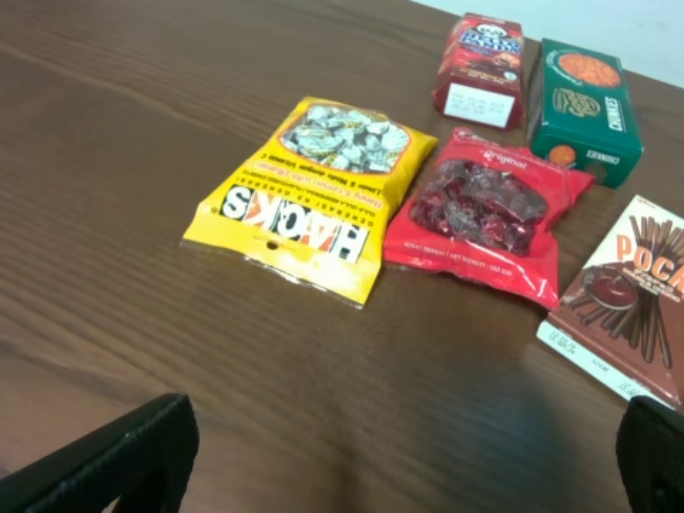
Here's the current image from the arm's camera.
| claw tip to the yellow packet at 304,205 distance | 0.198 meters |
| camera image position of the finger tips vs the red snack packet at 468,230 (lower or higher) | lower |
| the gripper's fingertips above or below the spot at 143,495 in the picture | above |
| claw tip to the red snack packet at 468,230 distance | 0.190 meters |
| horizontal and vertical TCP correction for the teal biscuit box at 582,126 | right: 0.135 meters; up: 0.007 meters |
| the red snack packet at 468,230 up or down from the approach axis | down |
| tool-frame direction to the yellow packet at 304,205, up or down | down |
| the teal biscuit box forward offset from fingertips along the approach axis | 0.286 meters |
